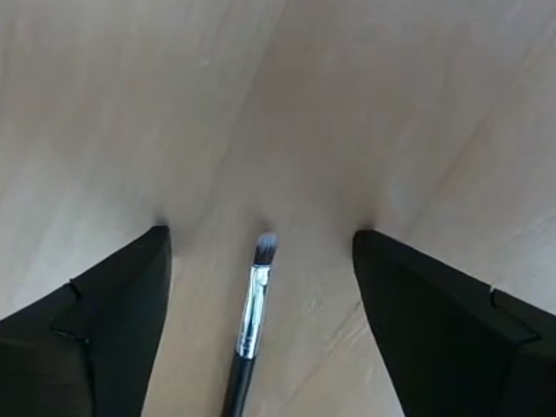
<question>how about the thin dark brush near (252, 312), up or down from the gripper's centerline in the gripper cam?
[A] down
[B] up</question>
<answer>[A]</answer>
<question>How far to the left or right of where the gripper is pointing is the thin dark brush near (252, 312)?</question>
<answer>0.3 cm to the left.</answer>
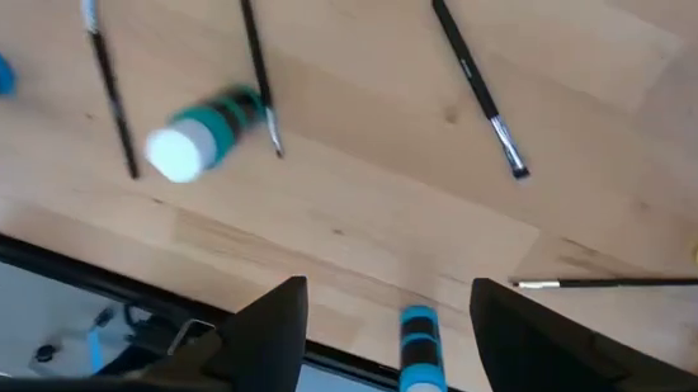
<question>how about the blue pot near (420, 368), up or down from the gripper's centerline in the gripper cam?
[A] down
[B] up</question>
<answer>[A]</answer>
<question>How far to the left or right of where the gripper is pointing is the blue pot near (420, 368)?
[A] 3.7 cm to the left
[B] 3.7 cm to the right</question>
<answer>[B]</answer>
